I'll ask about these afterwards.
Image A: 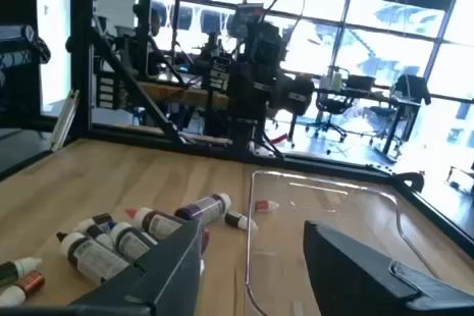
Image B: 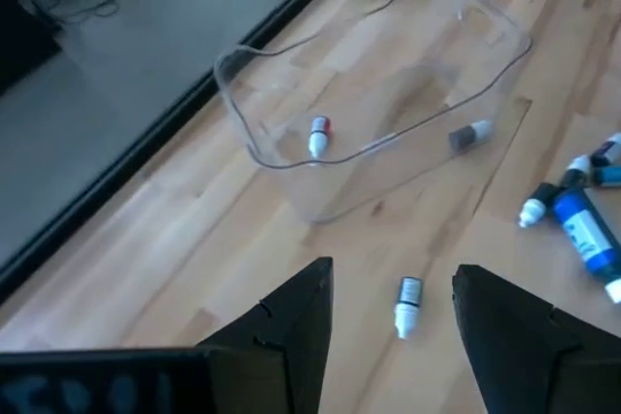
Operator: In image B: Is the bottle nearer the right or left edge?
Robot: right
